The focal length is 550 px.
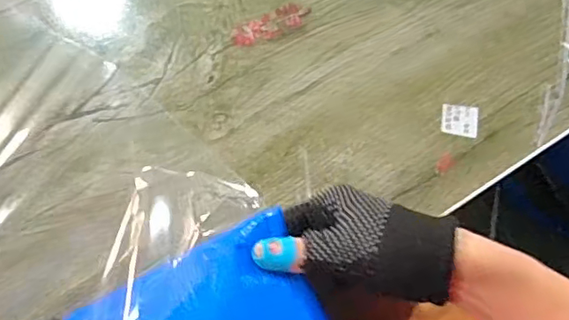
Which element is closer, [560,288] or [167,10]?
[560,288]

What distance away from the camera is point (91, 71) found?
0.453m

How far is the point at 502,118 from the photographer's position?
1.508 feet

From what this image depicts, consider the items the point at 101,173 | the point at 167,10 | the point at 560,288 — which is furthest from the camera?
the point at 167,10

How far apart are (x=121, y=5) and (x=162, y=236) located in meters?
0.229

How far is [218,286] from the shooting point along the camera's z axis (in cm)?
33.9

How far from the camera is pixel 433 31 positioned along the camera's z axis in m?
0.483

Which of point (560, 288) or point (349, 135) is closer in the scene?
point (560, 288)

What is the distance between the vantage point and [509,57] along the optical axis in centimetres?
47.9

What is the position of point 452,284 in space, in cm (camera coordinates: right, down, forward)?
(10.1, 7.4, 33.4)

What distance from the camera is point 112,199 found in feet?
1.387

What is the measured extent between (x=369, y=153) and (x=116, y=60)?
0.744 feet

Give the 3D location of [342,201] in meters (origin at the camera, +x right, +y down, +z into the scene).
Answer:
(0.038, 0.027, 0.360)

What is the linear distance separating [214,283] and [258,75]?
192 mm

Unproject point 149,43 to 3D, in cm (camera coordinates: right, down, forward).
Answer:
(-11.7, -10.1, 46.7)

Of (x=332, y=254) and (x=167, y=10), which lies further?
(x=167, y=10)

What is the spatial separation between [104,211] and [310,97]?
0.188m

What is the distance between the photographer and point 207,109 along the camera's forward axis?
0.449 m

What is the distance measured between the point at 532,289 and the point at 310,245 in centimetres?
13.2

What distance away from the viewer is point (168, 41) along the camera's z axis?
468mm

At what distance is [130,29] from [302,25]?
0.151 metres

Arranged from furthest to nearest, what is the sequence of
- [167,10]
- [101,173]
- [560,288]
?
1. [167,10]
2. [101,173]
3. [560,288]

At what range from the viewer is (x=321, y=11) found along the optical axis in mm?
485
